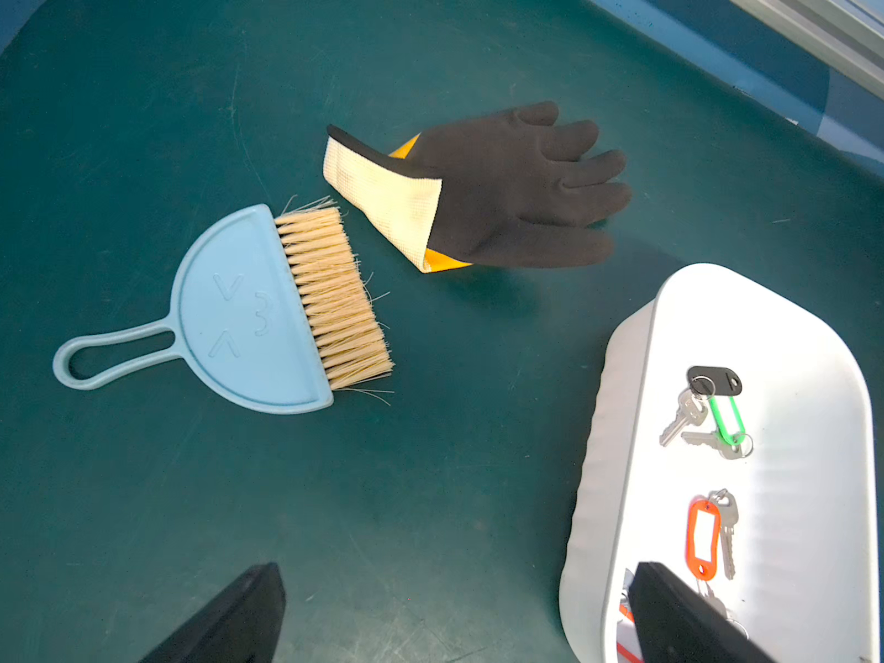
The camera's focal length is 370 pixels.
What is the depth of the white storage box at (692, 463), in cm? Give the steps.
True size ≈ 16.5 cm
Edges: (584, 463), (873, 463)
Size in pixels = 873 − 584 = 289 px
Depth = focal length × true size / size in pixels = 370 × 16.5 / 289 = 21.1 cm
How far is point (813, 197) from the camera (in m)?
0.356
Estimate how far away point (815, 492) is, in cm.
23.2
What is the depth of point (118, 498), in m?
0.179
